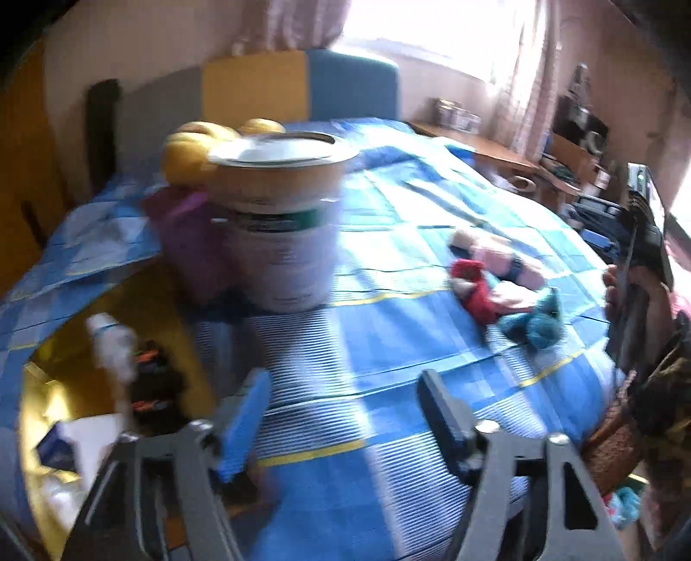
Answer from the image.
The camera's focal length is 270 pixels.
nearest pick (the spot at pixel <483, 135>, the spot at pixel <231, 411>) ... The spot at pixel <231, 411>.
depth at the spot at pixel <132, 419> ... 17 centimeters.
the spot at pixel <284, 483> to the spot at pixel <483, 135> straight line ... 185 centimeters.
